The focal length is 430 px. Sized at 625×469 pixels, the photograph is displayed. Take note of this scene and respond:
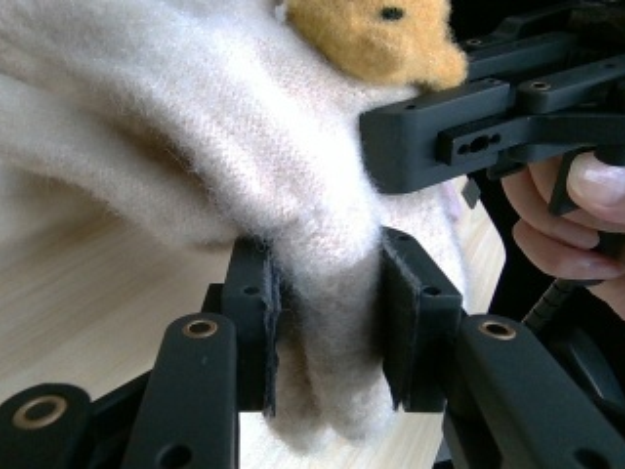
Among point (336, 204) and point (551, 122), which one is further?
point (551, 122)

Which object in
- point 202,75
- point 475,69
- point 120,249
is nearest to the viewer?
point 202,75

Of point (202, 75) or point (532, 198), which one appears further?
point (532, 198)

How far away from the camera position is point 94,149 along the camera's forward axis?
82mm

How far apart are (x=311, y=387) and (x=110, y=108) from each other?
7.3 centimetres

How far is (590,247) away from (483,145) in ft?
0.298

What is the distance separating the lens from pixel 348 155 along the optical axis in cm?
10.8

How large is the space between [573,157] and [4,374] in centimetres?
18.9

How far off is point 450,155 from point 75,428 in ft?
0.328

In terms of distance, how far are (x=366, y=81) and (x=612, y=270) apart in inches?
5.23

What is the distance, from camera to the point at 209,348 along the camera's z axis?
6.1 centimetres

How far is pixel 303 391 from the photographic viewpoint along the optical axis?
9.5cm

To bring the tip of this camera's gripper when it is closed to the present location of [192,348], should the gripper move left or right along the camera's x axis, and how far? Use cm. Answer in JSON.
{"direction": "left", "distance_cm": 2.0}

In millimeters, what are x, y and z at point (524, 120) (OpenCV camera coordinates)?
(55, -30, 113)

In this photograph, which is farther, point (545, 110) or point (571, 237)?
point (571, 237)

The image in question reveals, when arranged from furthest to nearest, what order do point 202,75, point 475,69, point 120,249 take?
point 120,249, point 475,69, point 202,75

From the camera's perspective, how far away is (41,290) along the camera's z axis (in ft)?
0.471

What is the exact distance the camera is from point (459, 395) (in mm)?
70

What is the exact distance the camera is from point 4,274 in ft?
0.449

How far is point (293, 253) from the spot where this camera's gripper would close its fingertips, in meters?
0.031

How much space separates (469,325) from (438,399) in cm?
1.8

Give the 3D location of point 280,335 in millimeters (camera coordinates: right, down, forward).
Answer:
(-7, 22, 93)

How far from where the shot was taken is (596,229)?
16.7cm

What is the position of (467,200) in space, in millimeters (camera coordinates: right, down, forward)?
(162, -36, 456)

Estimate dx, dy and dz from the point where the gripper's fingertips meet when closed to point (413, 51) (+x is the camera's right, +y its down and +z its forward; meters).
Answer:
(0.025, -0.057, 0.002)

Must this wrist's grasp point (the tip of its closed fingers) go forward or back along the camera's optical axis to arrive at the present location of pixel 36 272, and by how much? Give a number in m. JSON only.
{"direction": "forward", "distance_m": 0.030}

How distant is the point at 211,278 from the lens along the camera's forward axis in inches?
7.72
